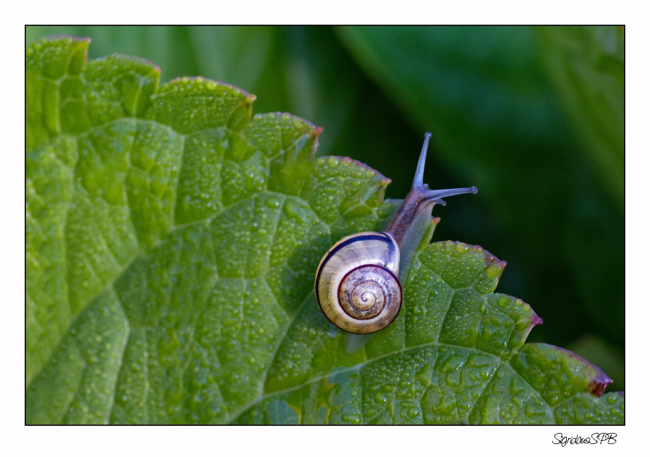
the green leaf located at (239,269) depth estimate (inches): 5.5
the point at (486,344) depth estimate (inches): 5.3
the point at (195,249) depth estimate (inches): 5.5
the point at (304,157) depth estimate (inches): 5.5
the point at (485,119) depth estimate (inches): 7.7
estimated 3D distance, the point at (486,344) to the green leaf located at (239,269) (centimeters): 5.0
